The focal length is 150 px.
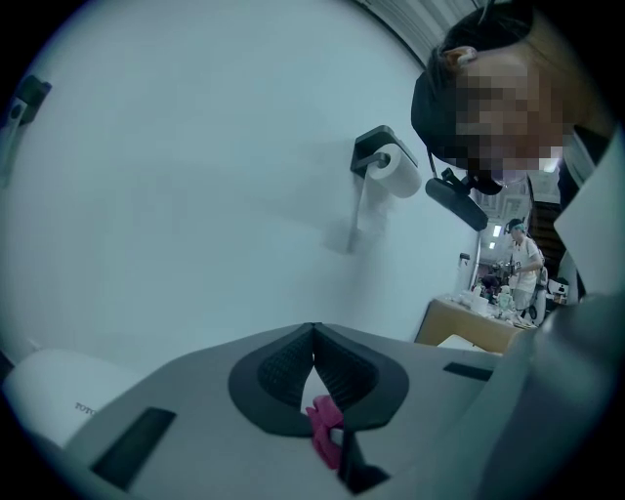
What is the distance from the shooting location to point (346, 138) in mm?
316

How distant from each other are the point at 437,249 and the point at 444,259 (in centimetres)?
23.7

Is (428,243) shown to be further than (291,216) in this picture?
Yes

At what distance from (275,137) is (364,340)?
0.335 m

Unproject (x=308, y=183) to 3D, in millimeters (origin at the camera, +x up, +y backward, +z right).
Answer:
(138, -288, -4)

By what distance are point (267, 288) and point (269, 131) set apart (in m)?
0.307

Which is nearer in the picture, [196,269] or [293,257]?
[196,269]

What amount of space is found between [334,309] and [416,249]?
456 mm

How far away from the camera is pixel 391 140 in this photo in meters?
0.271

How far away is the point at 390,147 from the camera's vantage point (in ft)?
0.860

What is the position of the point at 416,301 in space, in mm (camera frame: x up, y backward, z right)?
(-259, -636, 541)

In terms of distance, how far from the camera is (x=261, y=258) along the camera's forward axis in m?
0.265

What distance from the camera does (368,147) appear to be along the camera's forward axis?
32.1 centimetres

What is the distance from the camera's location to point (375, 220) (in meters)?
0.382

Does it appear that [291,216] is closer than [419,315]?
Yes

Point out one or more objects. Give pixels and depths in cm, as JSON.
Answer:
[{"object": "paper roll", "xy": [397, 175], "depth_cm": 26.6}]

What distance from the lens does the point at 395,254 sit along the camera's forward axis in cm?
46.8

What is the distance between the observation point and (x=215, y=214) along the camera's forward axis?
218mm
